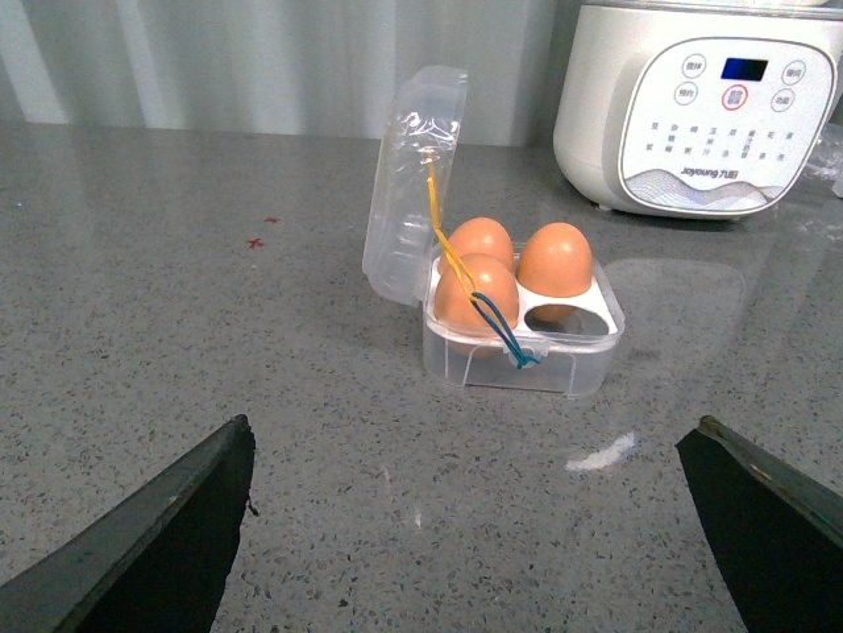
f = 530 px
### Is the tool tip left of the egg at [555, 264]? Return a boolean.
true

### How far must the end effector move forward until its tips are level with the egg at [555, 264]?
18.2 centimeters

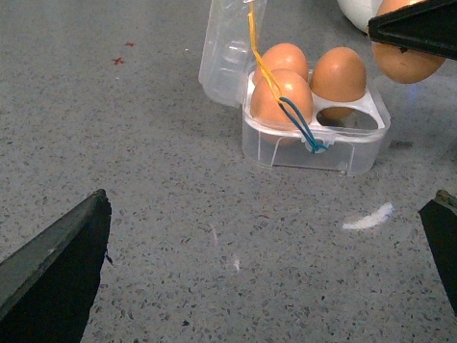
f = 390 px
### Is the tool tip left of the egg at [402, 65]? Return a boolean.
true

### How far must the end effector move forward until its tips are level with the egg at [402, 65]?
11.3 centimeters

